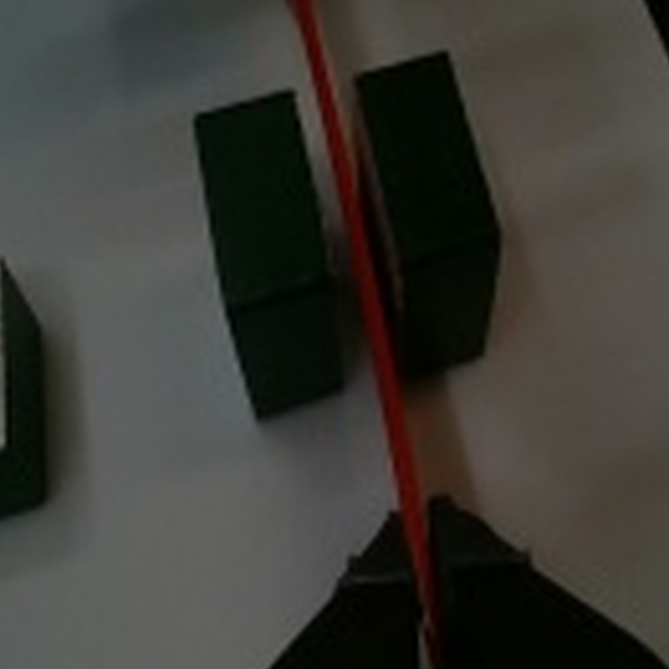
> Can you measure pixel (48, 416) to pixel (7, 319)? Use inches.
I get 0.7 in.
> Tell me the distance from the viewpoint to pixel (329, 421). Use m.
0.157 m.
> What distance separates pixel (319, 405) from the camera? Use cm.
Somewhere near 15.8 cm.
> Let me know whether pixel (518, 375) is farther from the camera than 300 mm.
No
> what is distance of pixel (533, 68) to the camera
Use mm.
Depth: 180 mm.
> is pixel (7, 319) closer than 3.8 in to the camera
No
